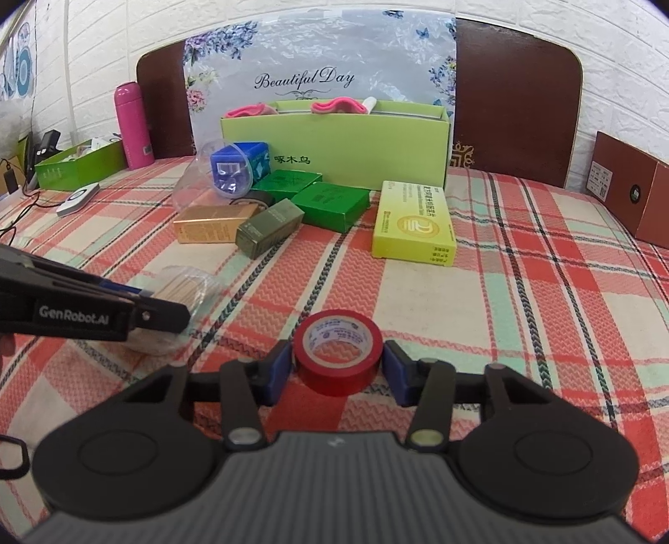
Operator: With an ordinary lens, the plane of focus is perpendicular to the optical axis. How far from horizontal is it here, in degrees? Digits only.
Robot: 53
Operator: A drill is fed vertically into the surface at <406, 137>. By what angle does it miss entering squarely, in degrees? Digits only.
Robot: 88
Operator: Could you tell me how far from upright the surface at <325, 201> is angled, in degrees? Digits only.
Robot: 87
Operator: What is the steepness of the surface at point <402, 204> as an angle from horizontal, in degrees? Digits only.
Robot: 1
